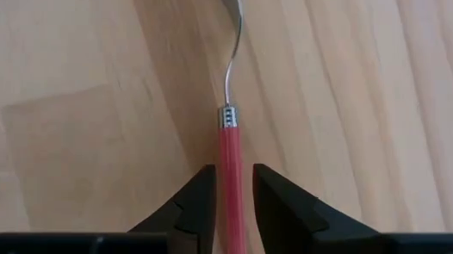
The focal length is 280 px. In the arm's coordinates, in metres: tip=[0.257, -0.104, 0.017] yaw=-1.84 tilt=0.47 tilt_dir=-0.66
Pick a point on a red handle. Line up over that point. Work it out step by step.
Red handle: pixel (231, 155)
Going straight down, the gripper lands at: (226, 169)
Error right in the picture ≈ 0.003 m
Error up in the picture ≈ 0.006 m
Picture right, in the arm's axes = (cos(yaw), sin(yaw)) = (cos(-1.84), sin(-1.84)) = (-0.266, -0.964)
Picture up, in the arm's axes = (-sin(yaw), cos(yaw)) = (0.964, -0.266)
Move = error right · picture right + error up · picture up = 0.003 · (-0.266, -0.964) + 0.006 · (0.964, -0.266) = (0.005, -0.004) m
New position = tip + move = (0.257, -0.104) + (0.005, -0.004) = (0.262, -0.108) m
Distance to move = √(0.005² + (-0.004)²) = 0.006 m
Lined up already (within 0.02 m)? 0.006 < 0.02, so yes
